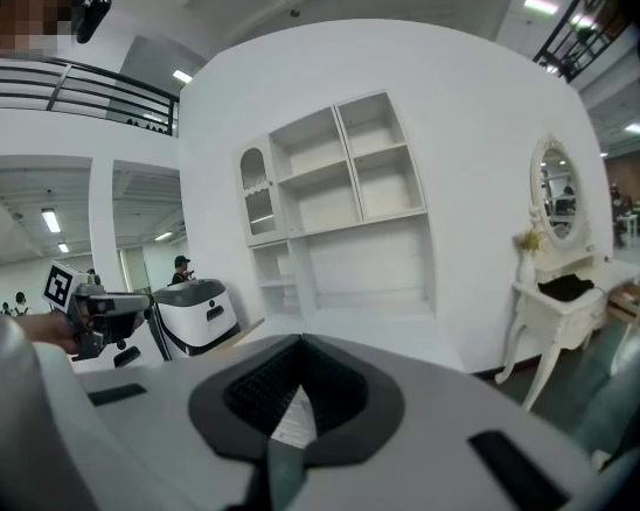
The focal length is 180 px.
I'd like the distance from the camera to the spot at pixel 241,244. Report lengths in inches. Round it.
53 inches
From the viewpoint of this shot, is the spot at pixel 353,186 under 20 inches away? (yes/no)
no
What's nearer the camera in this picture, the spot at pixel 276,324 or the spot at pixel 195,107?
the spot at pixel 276,324
